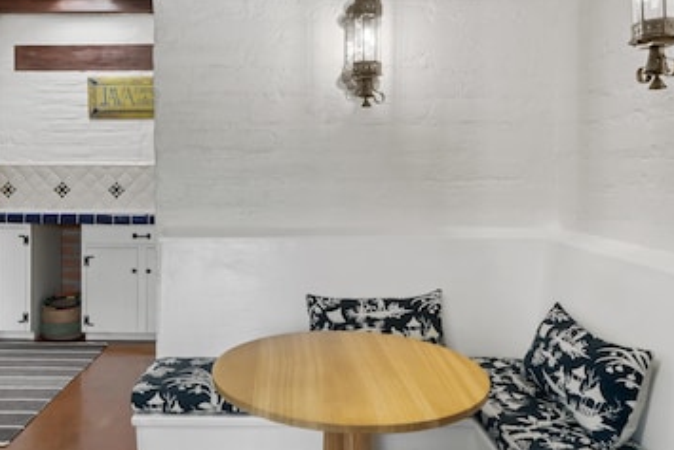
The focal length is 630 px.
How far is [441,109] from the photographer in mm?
2972

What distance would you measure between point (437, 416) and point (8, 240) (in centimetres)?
409

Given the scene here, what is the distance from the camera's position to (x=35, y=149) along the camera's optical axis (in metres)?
5.12

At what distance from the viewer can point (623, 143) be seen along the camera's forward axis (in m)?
2.48

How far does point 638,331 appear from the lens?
84.0 inches

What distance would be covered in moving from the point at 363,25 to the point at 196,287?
136cm

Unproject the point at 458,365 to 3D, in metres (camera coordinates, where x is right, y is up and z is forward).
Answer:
(0.36, -0.41, 1.97)

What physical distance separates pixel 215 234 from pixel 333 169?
0.62 metres

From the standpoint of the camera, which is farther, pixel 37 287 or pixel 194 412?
pixel 37 287

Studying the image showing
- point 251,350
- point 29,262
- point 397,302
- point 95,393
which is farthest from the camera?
point 29,262

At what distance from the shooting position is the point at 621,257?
229 centimetres

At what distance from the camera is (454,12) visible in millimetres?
2935

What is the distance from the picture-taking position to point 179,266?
275 cm

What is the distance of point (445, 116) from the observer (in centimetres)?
298

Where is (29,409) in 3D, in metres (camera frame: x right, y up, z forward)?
(-1.67, -0.99, 3.38)

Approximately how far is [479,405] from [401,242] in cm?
123

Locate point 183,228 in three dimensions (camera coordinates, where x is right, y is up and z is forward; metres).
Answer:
(-0.72, -0.02, 2.91)

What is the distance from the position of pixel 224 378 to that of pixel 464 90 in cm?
185

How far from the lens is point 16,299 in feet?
15.2

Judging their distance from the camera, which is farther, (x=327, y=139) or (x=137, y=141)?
(x=137, y=141)

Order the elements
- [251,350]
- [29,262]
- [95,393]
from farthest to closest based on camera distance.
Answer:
[29,262] → [95,393] → [251,350]

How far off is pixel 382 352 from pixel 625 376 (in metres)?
0.72

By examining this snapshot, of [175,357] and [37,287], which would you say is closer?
[175,357]
